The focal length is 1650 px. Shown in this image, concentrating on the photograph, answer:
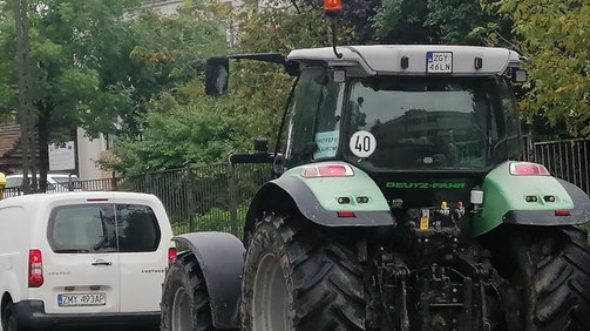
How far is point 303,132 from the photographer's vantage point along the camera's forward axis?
40.9 ft

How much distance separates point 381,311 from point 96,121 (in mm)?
27537

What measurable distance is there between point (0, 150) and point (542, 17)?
1775 inches

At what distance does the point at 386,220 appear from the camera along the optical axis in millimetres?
11265

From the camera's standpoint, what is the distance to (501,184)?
11763 millimetres

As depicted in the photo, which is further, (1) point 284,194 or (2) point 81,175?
(2) point 81,175

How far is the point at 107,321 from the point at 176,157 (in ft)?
65.6

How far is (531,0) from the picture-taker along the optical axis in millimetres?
18395

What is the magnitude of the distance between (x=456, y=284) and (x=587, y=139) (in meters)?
7.08

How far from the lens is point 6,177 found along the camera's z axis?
45324 mm

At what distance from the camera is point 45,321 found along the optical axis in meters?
17.0

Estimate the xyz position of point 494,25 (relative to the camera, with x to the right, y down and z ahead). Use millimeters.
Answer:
(2844, -2001, 23610)

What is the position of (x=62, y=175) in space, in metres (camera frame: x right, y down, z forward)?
(-7.22, 0.31, 51.02)

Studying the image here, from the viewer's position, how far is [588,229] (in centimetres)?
1856

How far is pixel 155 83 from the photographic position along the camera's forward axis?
1676 inches

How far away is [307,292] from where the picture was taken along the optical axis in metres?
11.2

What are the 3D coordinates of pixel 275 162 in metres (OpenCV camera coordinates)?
(-0.16, -0.02, 12.89)

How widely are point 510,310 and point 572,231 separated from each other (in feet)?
2.45

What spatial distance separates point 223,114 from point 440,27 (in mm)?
9235

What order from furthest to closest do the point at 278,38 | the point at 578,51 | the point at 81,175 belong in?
the point at 81,175
the point at 278,38
the point at 578,51

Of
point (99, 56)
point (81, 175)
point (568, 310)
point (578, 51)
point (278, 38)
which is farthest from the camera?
point (81, 175)

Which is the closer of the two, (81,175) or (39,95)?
(39,95)

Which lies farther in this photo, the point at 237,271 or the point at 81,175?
the point at 81,175
